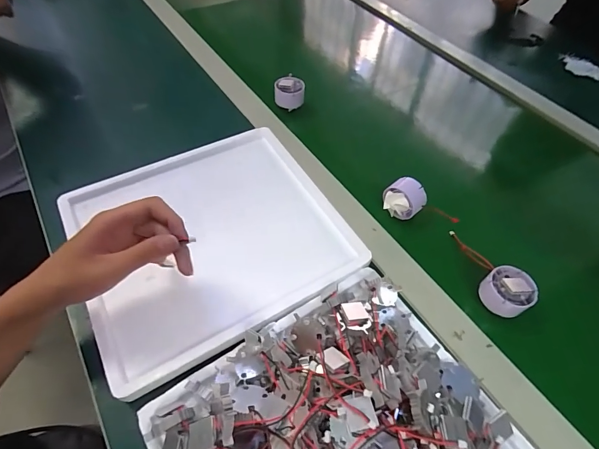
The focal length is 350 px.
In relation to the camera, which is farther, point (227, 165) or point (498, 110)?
point (498, 110)

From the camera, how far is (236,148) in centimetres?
48.2

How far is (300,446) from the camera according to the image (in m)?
0.24

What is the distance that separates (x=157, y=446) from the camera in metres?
0.28

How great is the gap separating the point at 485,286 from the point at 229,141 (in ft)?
1.18

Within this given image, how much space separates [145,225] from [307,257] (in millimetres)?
177

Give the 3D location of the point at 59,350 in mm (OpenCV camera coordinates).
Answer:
(-633, 332, 939)

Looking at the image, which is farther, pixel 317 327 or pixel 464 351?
pixel 464 351

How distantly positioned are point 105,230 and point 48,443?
12.58 inches

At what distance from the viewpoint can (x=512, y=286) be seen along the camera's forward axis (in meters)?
0.35

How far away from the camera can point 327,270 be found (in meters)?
0.38

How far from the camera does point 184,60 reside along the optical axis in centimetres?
66.5

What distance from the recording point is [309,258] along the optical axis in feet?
1.30

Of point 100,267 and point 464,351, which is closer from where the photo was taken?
point 100,267

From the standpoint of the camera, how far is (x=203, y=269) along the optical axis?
1.287 ft

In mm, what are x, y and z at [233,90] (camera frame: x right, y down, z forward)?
(-111, -226, 594)

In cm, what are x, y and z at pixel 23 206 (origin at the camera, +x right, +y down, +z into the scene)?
(-48.6, -3.2, 62.7)

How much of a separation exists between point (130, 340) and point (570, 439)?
406mm

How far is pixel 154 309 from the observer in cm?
35.1

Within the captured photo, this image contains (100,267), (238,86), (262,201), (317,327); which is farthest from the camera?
(238,86)

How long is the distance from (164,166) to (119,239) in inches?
7.70

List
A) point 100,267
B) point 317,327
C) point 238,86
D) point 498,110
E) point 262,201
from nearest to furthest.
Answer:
point 100,267 → point 317,327 → point 262,201 → point 238,86 → point 498,110

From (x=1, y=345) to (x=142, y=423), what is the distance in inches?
4.95
